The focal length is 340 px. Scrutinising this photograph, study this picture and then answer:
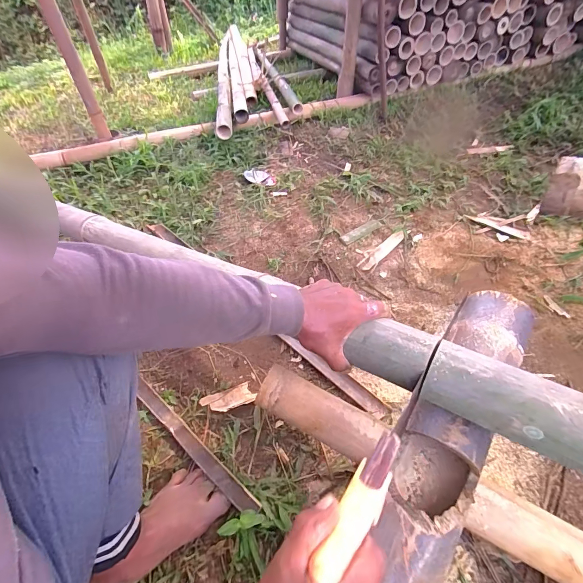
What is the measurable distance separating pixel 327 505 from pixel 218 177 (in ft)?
3.84

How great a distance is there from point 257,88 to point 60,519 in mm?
1758

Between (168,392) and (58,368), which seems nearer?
(58,368)

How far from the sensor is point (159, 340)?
0.36 metres

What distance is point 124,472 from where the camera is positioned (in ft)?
1.46

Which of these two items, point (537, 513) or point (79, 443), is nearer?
point (79, 443)

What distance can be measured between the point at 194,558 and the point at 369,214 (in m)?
0.93

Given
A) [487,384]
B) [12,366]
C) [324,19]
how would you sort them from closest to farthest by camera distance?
[12,366], [487,384], [324,19]

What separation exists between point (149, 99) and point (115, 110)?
22.2 centimetres

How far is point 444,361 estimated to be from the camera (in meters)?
0.41

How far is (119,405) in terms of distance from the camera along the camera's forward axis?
0.40m

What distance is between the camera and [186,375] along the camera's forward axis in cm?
73.2

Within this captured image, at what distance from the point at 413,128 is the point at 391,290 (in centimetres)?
90.5

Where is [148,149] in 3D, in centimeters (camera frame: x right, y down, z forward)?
(-56.8, -56.3, 131.9)

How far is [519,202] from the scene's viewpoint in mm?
1102

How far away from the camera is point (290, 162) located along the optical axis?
130.3cm

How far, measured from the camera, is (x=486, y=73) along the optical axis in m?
1.82

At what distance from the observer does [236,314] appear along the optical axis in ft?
1.28

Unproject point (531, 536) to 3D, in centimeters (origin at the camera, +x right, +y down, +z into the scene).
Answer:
(31.1, 31.7, 47.0)

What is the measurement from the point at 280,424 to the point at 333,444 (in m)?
0.16

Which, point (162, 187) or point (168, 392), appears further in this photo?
point (162, 187)

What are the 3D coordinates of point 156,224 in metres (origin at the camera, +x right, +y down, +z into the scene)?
(-0.448, -0.224, 1.108)

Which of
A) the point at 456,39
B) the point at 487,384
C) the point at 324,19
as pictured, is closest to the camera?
the point at 487,384
